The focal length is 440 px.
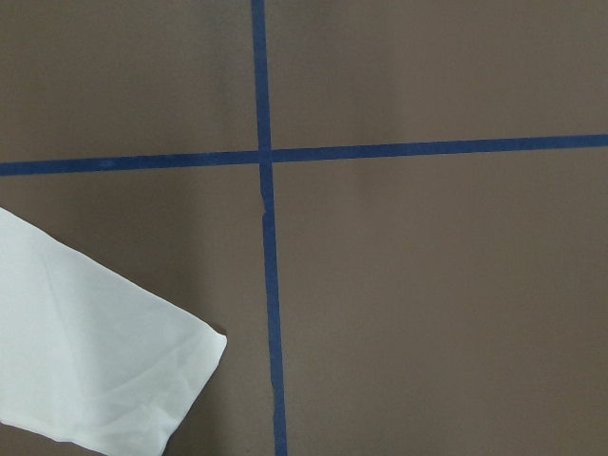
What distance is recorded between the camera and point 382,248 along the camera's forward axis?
353 millimetres

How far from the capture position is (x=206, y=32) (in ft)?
1.102

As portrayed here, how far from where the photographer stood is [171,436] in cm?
34.6

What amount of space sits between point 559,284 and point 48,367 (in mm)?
414

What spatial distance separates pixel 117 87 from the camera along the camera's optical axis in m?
0.332

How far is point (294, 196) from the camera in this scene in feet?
1.135

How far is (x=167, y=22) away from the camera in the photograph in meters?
0.333

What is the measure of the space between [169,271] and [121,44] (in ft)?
0.578

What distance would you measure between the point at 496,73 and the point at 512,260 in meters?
0.153

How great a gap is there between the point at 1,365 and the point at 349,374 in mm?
269

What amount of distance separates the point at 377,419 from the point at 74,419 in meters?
0.239

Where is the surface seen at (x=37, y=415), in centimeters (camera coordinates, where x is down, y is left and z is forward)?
(14.6, 20.7, 33.8)

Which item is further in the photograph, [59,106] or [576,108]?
[576,108]

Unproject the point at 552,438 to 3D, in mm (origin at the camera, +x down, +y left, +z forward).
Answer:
(179, -209, 370)

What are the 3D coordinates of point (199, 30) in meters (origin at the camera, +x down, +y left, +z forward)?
(-0.150, 0.080, 0.336)

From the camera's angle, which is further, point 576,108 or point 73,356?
point 576,108

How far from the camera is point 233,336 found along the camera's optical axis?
1.137 feet

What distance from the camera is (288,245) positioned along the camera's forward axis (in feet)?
1.138

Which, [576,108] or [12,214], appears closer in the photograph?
[12,214]

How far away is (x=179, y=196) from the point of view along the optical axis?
13.35 inches
